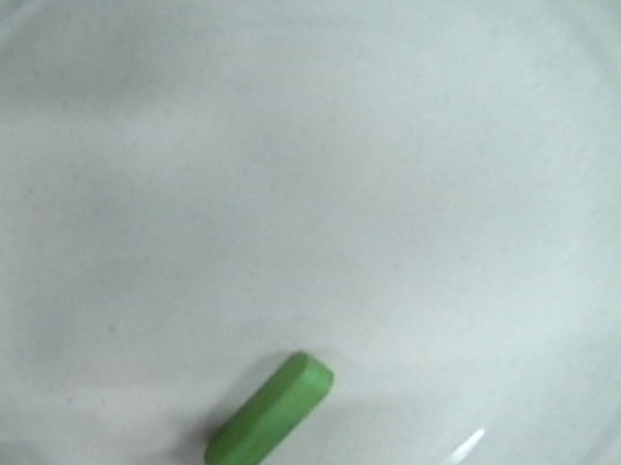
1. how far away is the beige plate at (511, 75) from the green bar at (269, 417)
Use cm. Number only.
8.1
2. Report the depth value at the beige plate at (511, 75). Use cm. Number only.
16.0
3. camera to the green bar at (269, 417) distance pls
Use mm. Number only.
171
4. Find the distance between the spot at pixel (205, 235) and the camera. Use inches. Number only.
6.2
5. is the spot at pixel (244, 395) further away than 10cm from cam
yes
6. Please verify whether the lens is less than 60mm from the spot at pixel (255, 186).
no
